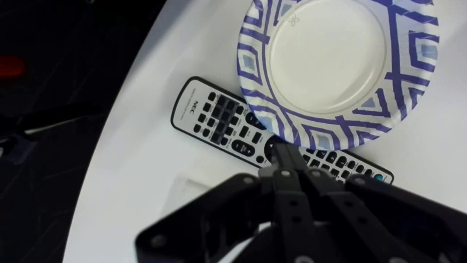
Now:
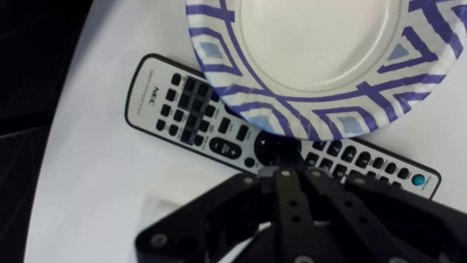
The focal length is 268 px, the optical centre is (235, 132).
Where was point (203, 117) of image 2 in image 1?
[229, 124]
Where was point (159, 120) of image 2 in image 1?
[196, 125]
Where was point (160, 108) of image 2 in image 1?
[198, 116]
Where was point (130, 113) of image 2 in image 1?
[175, 118]
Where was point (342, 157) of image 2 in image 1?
[326, 159]
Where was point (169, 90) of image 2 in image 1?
[206, 103]
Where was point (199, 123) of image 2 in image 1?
[225, 128]
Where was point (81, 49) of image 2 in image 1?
[137, 65]
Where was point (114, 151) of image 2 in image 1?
[155, 143]
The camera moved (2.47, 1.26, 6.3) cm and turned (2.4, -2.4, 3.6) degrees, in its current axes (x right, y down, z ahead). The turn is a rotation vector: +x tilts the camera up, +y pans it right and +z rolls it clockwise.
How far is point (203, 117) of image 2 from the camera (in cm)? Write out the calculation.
Same point in image 1: (229, 124)
Lens distortion: small
With the camera's turn undone = (229, 124) rotated by (-2.4, 2.4, -3.6) degrees = (240, 135)
Shift in x = 240 - 203 = 37 px
Pixels from centre = 240 - 235 = 5 px
Depth = (focal length · move right - pixels from centre · move ahead) / shift = (268 · 2.47 - 5 · 6.3) / 37 = (661.96 - 31.5) / 37 = 630.46 / 37 = 17.0 cm
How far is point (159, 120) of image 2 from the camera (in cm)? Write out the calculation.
Same point in image 1: (196, 125)
Lens distortion: small
With the camera's turn undone = (196, 125) rotated by (-2.4, 2.4, -3.6) degrees = (207, 138)
Shift in x = 207 - 159 = 48 px
Pixels from centre = 207 - 235 = -28 px
Depth = (focal length · move right - pixels from centre · move ahead) / shift = (268 · 2.47 - (-28) · 6.3) / 48 = (661.96 - (-176.4)) / 48 = 838.36 / 48 = 17.5 cm
